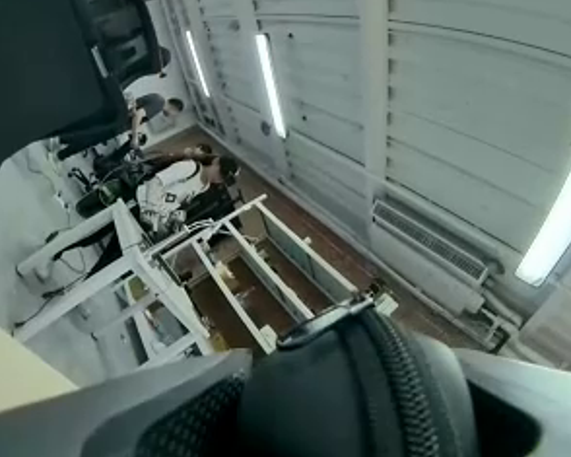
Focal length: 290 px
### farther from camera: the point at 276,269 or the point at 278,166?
the point at 278,166

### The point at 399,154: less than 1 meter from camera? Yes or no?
no

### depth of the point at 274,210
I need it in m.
around 4.03 meters

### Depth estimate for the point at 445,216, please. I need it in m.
around 2.24 meters

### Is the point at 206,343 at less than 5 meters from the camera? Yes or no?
yes

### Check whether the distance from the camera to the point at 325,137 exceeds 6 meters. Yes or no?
no

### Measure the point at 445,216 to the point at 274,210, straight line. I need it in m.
around 2.34 meters

